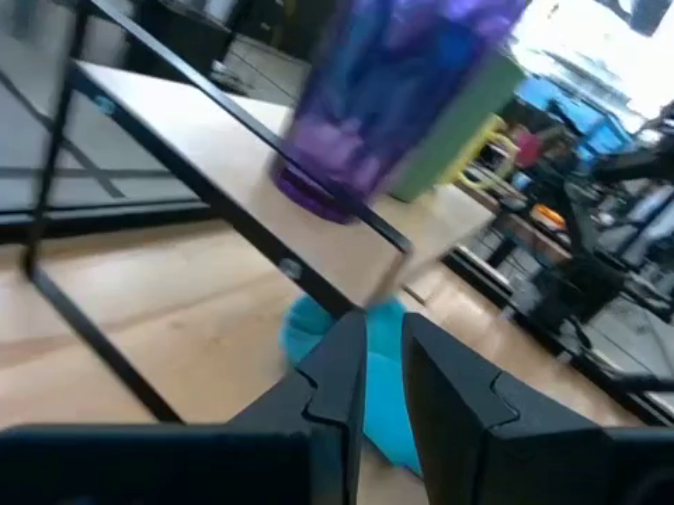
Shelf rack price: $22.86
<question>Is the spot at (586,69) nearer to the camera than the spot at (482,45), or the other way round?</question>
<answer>spot at (482,45)</answer>
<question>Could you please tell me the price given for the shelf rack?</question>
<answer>The price given for the shelf rack is $22.86.</answer>
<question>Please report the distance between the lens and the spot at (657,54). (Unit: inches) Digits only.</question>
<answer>156.9</answer>
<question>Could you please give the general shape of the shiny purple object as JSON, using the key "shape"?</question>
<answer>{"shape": "cylindrical"}</answer>
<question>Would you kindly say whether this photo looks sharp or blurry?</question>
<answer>The photo looks rather blurry.</answer>
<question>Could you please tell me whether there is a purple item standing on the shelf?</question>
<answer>Yes, there is a purple item standing on the shelf.</answer>
